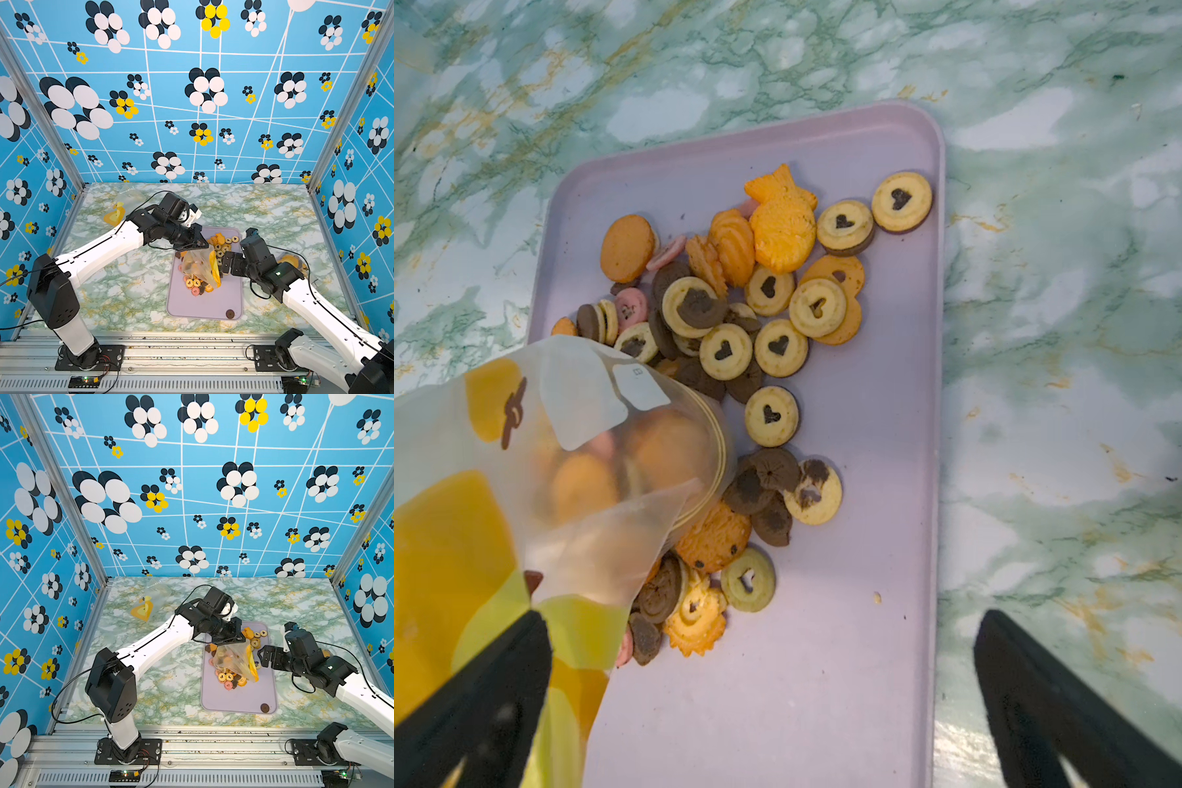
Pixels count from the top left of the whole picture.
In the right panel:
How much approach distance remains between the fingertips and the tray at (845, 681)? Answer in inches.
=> 2.6 in
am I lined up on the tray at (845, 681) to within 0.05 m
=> nope
